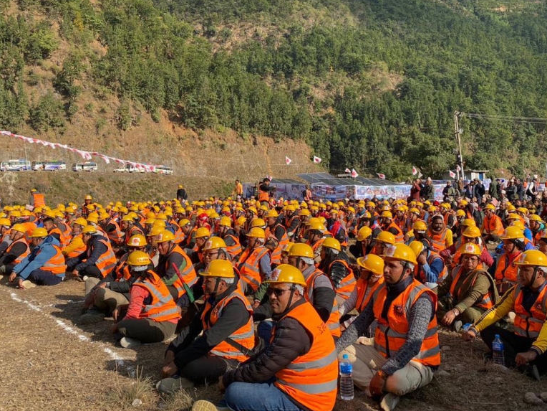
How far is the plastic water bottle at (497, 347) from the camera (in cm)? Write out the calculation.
Opposite edges: (496, 334), (498, 364)
Real size ~ 31.6 cm
Apparent size = sqrt((498 - 496)**2 + (364 - 334)**2) = 30 px
Focal length ~ 520 px
Depth = focal length * real size / apparent size = 520 * 31.6 / 30 = 547.7 cm
